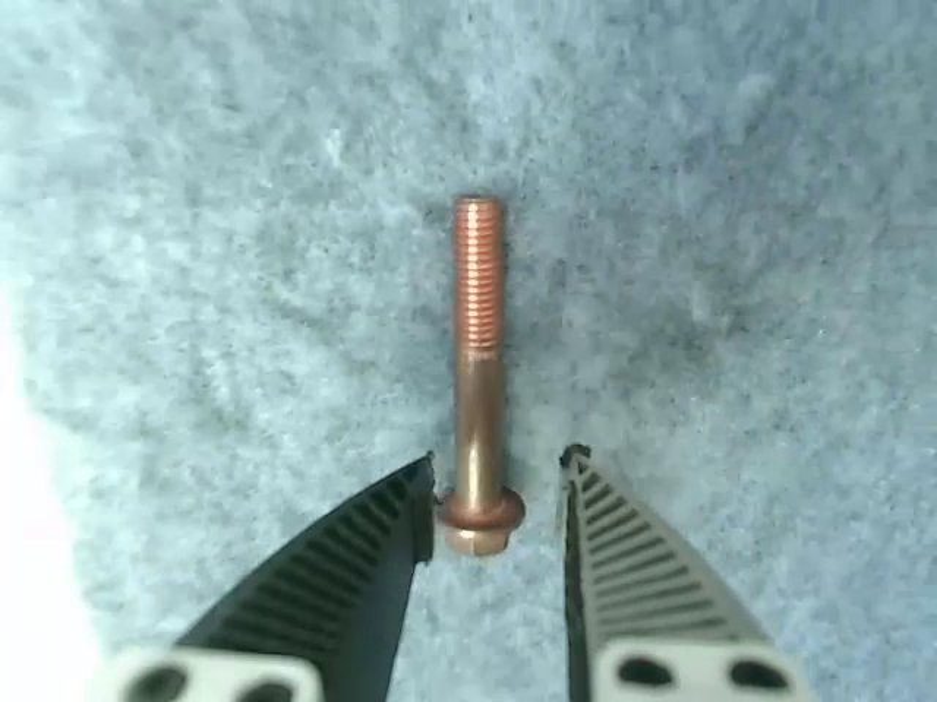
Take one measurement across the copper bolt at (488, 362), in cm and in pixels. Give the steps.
Physical size ≈ 7.4 cm
Endpoints: (478, 555), (497, 198)
Apparent size = √((497 - 478)² + (555 - 198)²) = 358 px
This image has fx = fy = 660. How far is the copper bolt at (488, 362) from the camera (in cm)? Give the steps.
Depth = focal length · physical size / apparent size = 660 · 7.4 / 358 = 13.6 cm
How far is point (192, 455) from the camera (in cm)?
13.9
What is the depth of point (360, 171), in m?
0.12
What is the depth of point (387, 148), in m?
0.12
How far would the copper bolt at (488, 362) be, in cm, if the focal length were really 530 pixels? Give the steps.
Depth = focal length · physical size / apparent size = 530 · 7.4 / 358 = 11.0 cm
